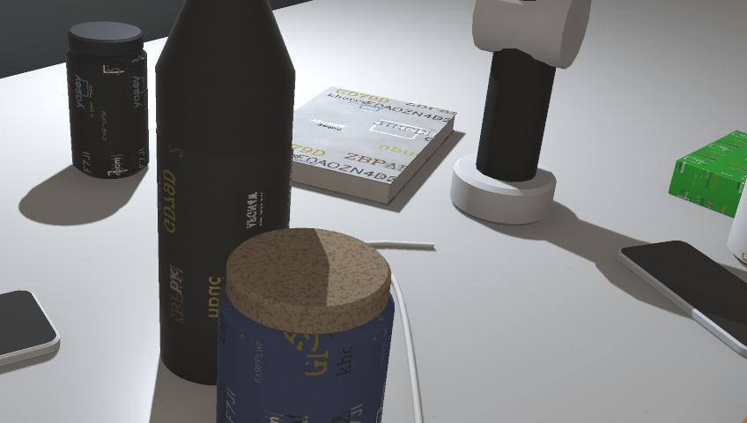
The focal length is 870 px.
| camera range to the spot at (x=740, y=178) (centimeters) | 81.4 |
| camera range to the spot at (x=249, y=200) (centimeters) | 47.7 |
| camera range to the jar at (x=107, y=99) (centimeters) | 73.3 |
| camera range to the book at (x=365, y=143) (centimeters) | 84.6 |
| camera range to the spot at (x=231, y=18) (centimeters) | 44.4 |
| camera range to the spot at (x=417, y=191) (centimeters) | 80.8 |
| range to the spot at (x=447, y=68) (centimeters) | 117.9 |
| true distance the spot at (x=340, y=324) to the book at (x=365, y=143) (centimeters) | 46.8 |
